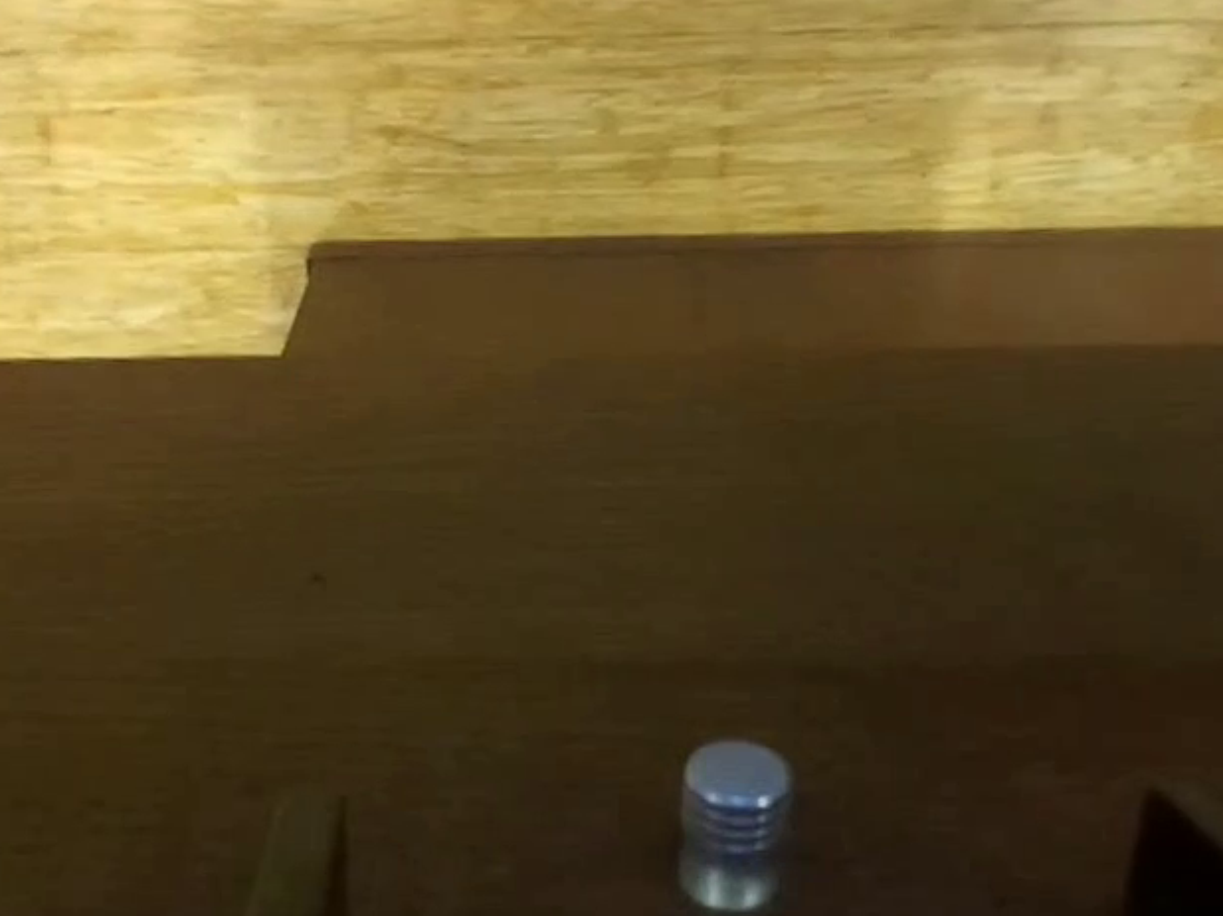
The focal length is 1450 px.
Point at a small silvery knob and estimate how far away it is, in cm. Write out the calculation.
Pixel: (739, 780)
Edges: (733, 909), (737, 741)
Span in pixels = sqrt((737 - 733)^2 + (909 - 741)^2) = 168 px
True span ≈ 2.0 cm
Depth = focal length * true span / span in pixels = 1450 * 2.0 / 168 = 17.3 cm
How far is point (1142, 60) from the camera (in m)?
0.953
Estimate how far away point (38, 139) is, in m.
1.005
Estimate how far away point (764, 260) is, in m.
0.980
